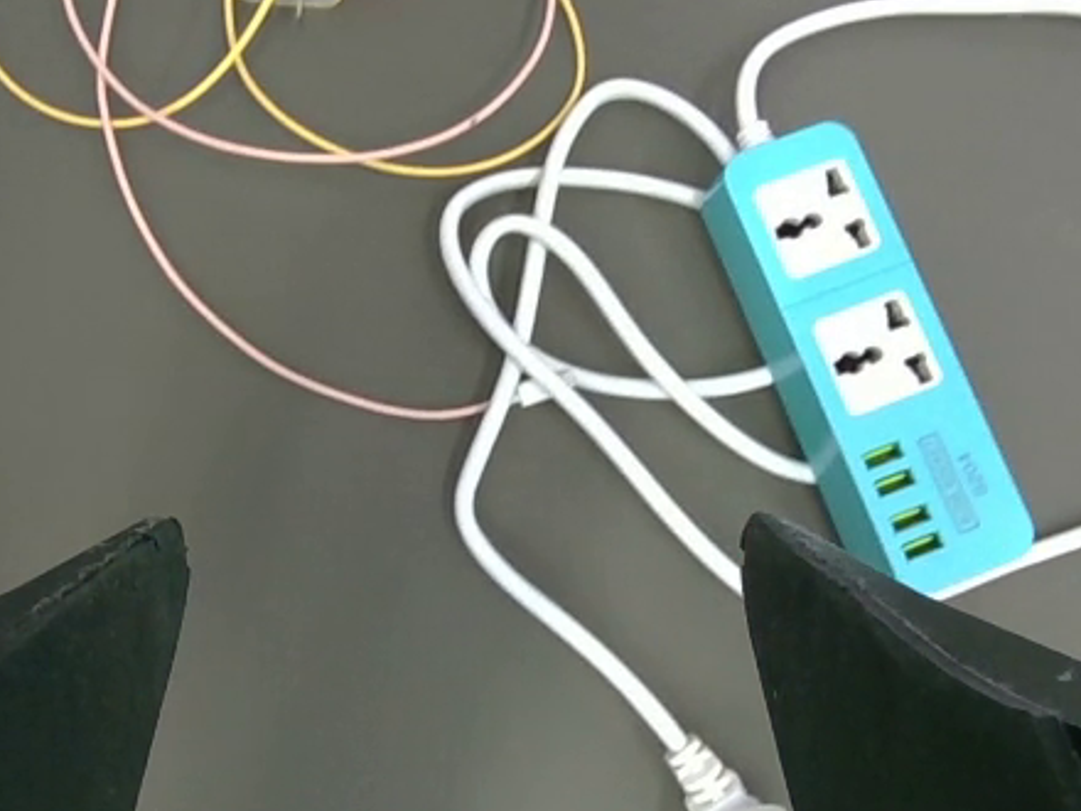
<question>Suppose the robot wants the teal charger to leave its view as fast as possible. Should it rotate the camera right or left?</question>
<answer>left</answer>
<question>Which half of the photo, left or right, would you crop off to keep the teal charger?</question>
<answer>left</answer>
